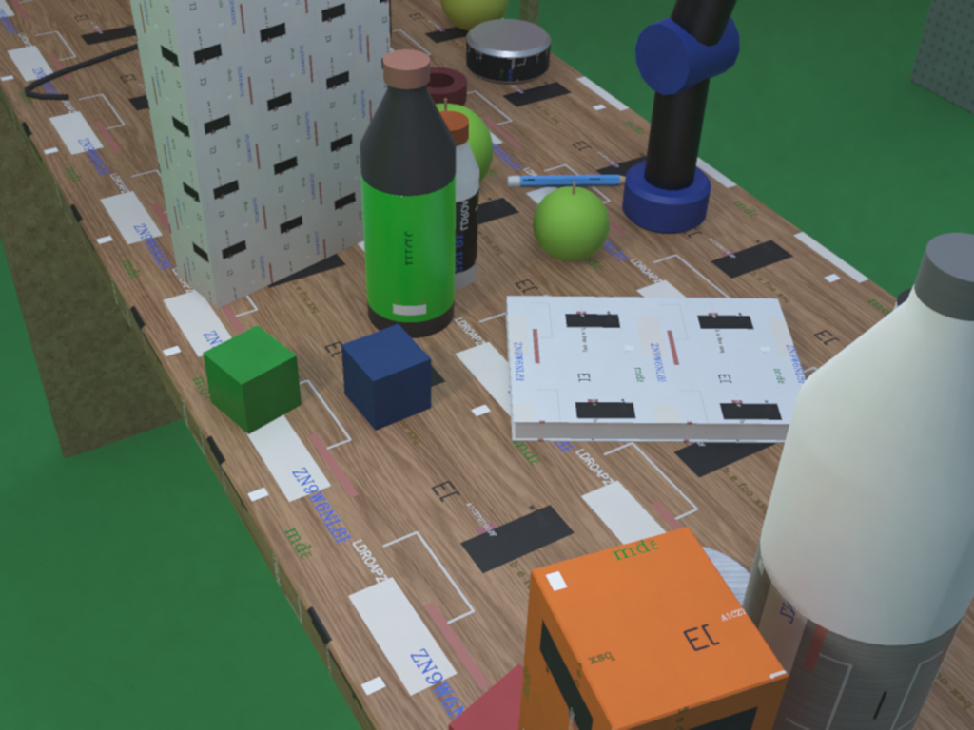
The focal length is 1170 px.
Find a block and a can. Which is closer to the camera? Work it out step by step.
Block: at (387, 376), depth: about 75.5 cm
Can: at (508, 51), depth: about 114.5 cm
Compare the depths: 75.5 < 114.5
Closer: block
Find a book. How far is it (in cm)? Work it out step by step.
Position in the image: (650, 370)
Opposite edges: (508, 368), (801, 370)
Apparent size = sqrt((801 - 508)^2 + (370 - 368)^2) = 293 px
Real size: about 20.3 cm
Depth = focal length * real size / apparent size = 1170 * 20.3 / 293 = 81.1 cm
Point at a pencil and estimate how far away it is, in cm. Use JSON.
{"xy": [564, 181], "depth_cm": 101.4}
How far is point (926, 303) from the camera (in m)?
0.402
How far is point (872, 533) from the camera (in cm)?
43.0
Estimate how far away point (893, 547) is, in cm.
43.1
